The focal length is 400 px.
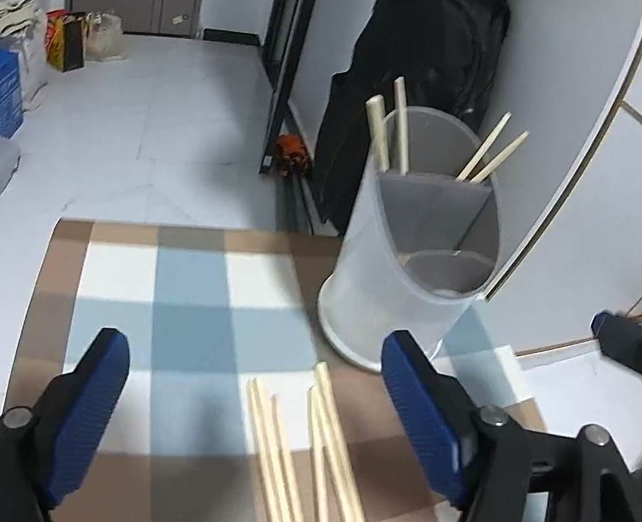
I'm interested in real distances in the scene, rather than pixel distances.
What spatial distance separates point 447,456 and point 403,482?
21.9 centimetres

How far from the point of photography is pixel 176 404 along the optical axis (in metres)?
0.244

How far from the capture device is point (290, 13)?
1702 millimetres

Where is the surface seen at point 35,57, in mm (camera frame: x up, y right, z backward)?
(724, -990, -1001)

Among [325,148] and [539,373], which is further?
[539,373]

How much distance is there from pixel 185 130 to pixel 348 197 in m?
0.896

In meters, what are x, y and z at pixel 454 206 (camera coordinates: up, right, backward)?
(0.039, 0.100, -0.284)

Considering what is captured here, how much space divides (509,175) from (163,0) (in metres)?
2.251

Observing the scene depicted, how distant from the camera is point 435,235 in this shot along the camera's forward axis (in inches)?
11.72

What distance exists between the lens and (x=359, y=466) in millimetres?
254

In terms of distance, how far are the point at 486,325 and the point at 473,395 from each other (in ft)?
0.309

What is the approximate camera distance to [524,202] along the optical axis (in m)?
0.472

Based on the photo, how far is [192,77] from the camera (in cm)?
161.4

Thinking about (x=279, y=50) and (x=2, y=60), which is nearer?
(x=2, y=60)

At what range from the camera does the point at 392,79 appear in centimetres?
49.8

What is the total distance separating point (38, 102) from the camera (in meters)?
1.125

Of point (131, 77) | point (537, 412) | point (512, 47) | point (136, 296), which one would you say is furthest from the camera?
point (131, 77)

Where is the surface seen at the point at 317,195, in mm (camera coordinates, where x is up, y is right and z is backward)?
(118, -5, -710)

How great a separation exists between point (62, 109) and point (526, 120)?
1.440 metres

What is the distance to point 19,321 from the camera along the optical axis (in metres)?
0.614

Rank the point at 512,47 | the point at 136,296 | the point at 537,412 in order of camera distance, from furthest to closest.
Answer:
the point at 512,47 > the point at 537,412 > the point at 136,296

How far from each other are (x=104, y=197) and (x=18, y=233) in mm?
258
